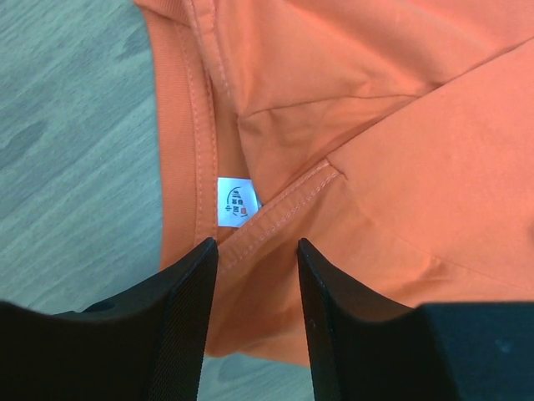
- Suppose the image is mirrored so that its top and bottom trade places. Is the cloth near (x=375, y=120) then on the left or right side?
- right
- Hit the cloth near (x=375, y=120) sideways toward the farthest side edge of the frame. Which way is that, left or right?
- left
